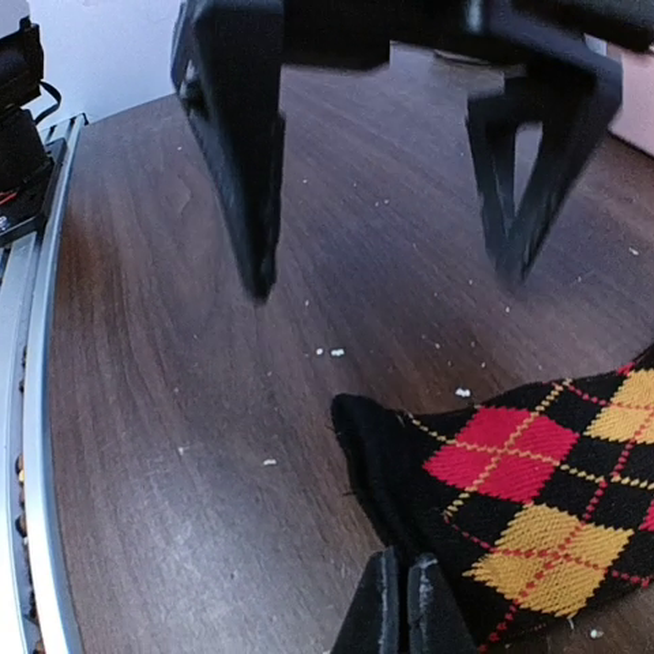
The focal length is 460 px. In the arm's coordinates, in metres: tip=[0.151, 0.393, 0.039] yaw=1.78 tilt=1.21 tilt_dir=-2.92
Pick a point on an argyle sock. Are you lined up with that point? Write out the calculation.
Argyle sock: pixel (555, 496)
Going straight down, the gripper lands at: (408, 598)
Error right in the image: about 0.043 m
Error up in the image: about 0.026 m
Image right, in the arm's axes = (cos(yaw), sin(yaw)) = (cos(1.78), sin(1.78)) = (-0.208, 0.978)
Image up, in the arm's axes = (-sin(yaw), cos(yaw)) = (-0.978, -0.208)
Move = error right * image right + error up * image up = 0.043 * (-0.208, 0.978) + 0.026 * (-0.978, -0.208) = (-0.034, 0.037) m
New position = tip + move = (0.151, 0.393) + (-0.034, 0.037) = (0.117, 0.430) m
Distance to move = sqrt((-0.034)^2 + 0.037^2) = 0.050 m
Lined up (within 0.02 m)? 0.050 >= 0.02, so no
